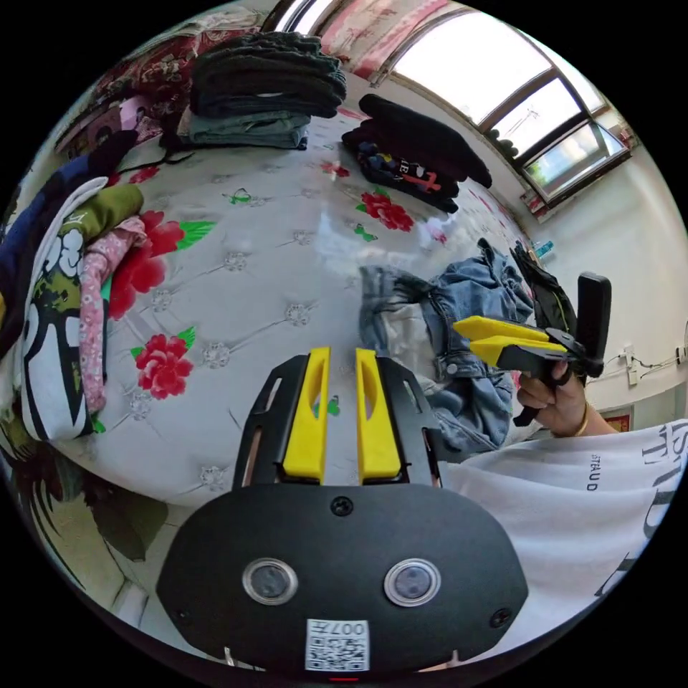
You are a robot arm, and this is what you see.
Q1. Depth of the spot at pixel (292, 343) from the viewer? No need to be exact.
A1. 24 cm

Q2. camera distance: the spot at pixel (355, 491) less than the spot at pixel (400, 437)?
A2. yes

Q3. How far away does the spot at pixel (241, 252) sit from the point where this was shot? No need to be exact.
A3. 24 cm

